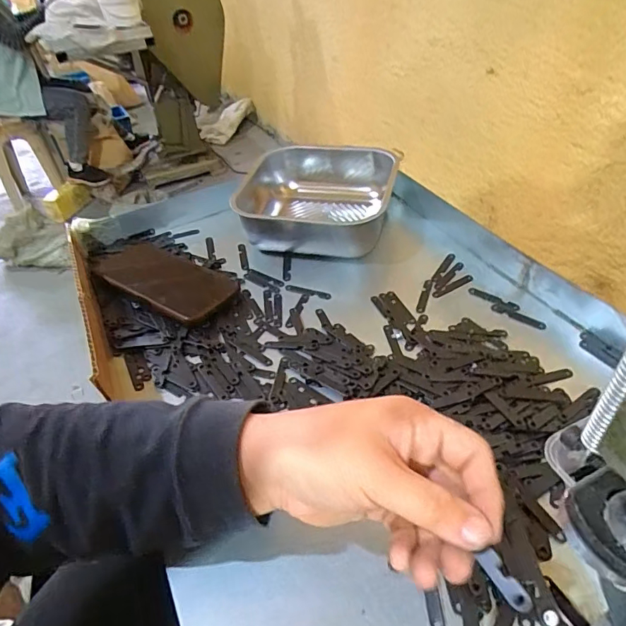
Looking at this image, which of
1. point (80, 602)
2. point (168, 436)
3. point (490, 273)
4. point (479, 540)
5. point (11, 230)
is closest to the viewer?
point (479, 540)

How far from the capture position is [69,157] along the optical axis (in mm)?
2367

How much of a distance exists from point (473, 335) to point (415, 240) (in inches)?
6.74

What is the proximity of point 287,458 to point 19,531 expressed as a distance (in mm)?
163

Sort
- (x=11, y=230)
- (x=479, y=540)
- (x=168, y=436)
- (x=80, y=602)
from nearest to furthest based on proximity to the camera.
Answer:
(x=479, y=540), (x=168, y=436), (x=80, y=602), (x=11, y=230)

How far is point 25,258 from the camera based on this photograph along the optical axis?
6.732 ft

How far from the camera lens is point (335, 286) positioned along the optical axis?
0.514 meters

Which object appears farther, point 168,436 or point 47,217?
point 47,217

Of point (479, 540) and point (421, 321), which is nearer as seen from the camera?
point (479, 540)

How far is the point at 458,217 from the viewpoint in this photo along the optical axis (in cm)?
55.9

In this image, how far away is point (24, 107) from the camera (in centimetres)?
202.7

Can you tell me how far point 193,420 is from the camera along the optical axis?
26.4 centimetres

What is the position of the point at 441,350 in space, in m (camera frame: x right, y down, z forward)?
(0.116, 0.034, 0.426)

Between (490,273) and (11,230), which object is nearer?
(490,273)

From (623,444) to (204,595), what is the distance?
0.915ft

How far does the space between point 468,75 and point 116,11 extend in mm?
1367

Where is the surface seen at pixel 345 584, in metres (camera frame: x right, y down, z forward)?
(0.020, 0.165, 0.288)

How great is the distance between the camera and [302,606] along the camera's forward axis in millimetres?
281

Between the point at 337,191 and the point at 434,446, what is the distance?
1.485 feet

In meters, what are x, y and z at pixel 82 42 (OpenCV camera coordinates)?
(-0.866, -1.015, 1.780)

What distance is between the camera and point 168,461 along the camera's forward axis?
0.258 metres

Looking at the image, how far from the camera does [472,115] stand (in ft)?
4.955

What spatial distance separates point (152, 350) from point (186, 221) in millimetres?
233
